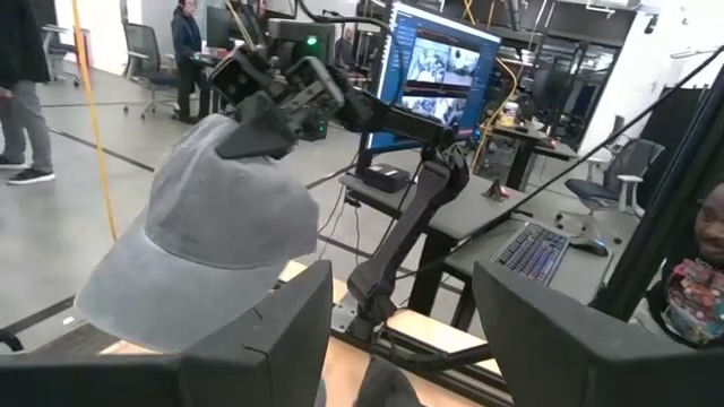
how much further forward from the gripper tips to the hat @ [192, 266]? 16.3 centimetres
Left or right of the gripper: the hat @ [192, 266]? left
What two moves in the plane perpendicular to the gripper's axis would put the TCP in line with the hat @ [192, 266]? left: 14.9 centimetres / down: 8.9 centimetres
